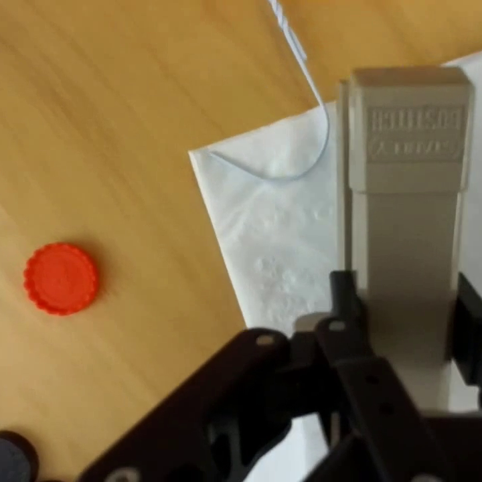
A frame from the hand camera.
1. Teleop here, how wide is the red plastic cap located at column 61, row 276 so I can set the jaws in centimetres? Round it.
3cm
